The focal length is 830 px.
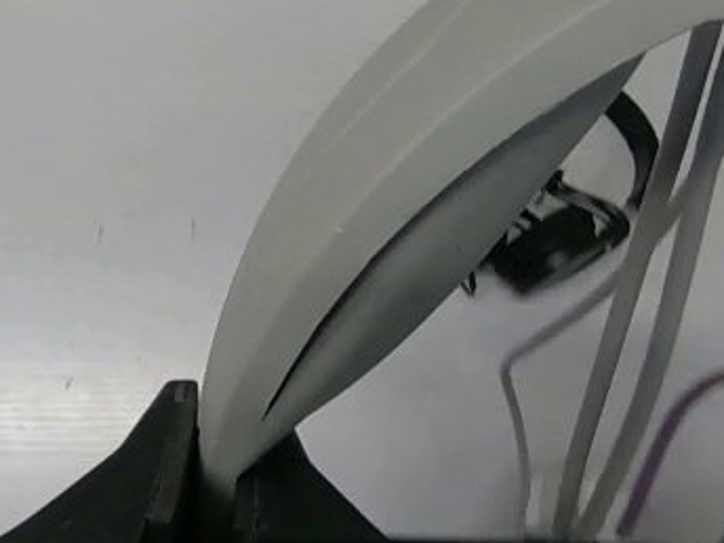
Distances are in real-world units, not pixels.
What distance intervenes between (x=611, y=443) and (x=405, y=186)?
51.6 centimetres

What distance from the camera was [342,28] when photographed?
604mm

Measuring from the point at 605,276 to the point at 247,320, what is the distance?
51.8cm

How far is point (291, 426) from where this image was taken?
0.104 m

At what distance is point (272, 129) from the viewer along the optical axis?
583 millimetres

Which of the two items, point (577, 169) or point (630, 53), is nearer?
point (630, 53)

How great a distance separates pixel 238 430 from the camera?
101 millimetres

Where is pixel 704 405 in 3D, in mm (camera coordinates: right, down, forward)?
(226, 90, 575)

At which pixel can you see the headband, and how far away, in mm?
[468,76], 86 mm

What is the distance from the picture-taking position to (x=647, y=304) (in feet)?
1.919

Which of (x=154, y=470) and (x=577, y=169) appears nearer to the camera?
(x=154, y=470)

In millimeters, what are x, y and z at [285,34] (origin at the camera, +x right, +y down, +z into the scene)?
(-56, -169, 599)

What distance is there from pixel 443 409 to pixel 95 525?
1.601 ft

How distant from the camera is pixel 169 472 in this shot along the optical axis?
96 millimetres

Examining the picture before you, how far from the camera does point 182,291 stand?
553 millimetres

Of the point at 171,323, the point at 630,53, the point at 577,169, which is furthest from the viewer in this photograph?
the point at 577,169

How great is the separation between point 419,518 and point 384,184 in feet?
1.586

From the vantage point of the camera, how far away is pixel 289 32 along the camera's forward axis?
1.966 feet
